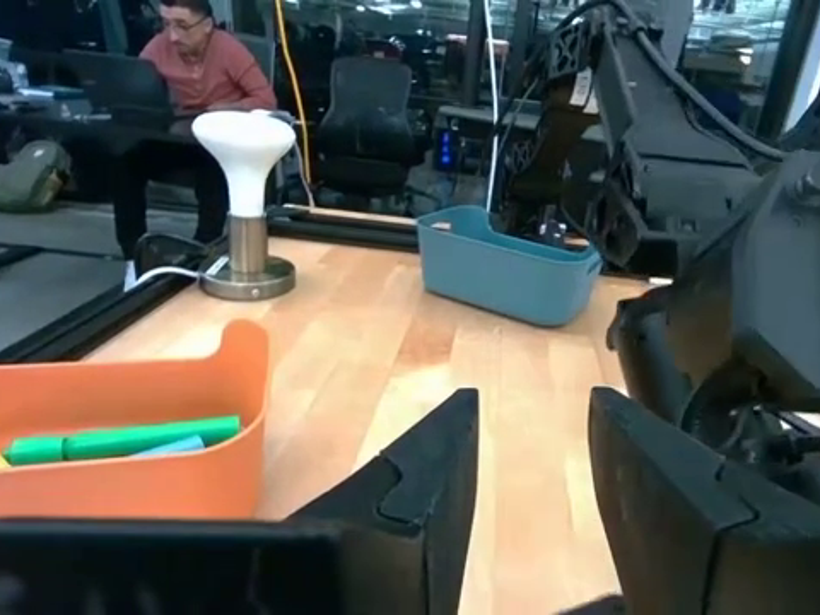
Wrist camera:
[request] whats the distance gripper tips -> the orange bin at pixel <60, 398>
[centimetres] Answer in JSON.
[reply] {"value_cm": 36.8}
